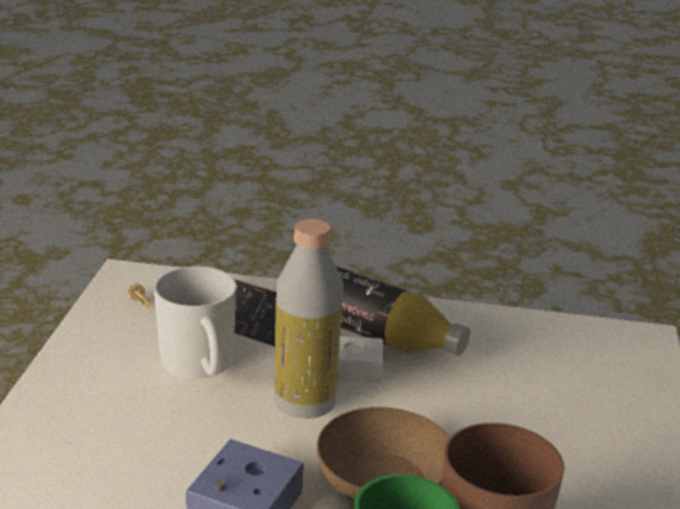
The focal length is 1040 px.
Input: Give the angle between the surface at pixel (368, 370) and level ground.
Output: About 90°.
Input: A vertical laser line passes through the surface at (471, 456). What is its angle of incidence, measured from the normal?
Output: About 87°.
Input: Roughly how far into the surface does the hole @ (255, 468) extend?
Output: About 0.7 centimeters.
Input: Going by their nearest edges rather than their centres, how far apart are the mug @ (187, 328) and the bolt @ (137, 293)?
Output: About 6.7 centimeters.
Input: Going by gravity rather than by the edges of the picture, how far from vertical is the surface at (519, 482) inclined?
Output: About 7°.
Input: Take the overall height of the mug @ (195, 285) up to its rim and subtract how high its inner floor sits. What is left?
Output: About 8.2 centimeters.
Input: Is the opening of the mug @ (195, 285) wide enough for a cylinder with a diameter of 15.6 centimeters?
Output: No.
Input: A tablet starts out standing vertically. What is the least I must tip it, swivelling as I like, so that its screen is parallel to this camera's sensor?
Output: About 28°.
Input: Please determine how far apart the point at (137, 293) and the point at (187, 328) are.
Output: About 16.6 centimeters.
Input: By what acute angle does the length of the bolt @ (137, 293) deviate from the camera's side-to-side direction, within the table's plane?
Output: About 56°.
